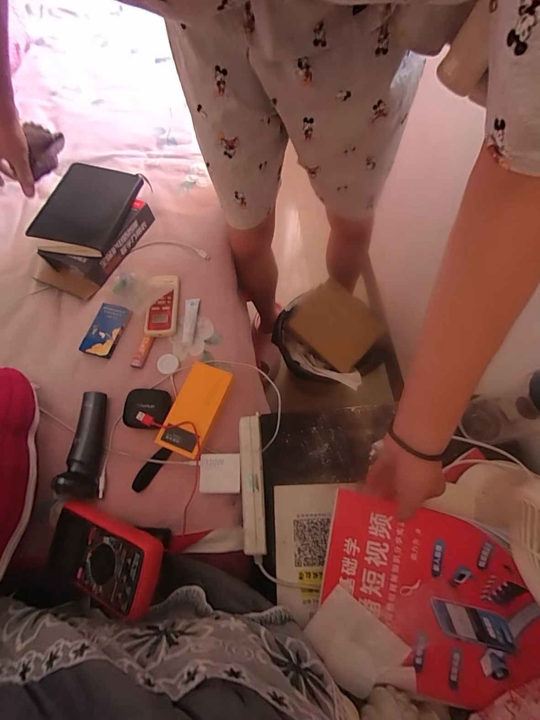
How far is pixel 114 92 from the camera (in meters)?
0.91

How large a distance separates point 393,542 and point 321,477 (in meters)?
0.13

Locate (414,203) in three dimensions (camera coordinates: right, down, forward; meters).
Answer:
(0.340, -0.370, 0.777)

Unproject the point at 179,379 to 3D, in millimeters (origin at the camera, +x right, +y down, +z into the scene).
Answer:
(-155, 33, 567)

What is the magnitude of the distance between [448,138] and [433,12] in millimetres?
411

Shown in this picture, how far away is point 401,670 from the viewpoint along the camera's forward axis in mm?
396

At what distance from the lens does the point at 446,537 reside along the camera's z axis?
0.42 meters

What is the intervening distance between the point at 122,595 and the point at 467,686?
425 mm

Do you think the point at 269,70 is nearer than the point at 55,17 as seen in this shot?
Yes

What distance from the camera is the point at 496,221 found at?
252 millimetres

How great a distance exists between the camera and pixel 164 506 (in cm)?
49.0

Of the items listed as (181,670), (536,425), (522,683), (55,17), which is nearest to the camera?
(181,670)

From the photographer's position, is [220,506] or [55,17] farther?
[55,17]

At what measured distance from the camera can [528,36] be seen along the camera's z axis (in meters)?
0.17

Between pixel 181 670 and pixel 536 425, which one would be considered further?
pixel 536 425

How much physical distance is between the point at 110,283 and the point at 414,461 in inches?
23.95

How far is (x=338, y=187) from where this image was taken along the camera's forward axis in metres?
0.58

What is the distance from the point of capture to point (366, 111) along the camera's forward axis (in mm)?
458

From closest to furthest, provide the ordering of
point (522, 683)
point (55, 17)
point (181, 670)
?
point (181, 670), point (522, 683), point (55, 17)

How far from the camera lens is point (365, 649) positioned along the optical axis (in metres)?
0.40

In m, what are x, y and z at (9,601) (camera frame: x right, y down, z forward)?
(-0.338, 0.313, 0.427)

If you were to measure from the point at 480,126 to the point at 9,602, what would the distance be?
1.09m

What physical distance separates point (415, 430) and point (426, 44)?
42.4 cm
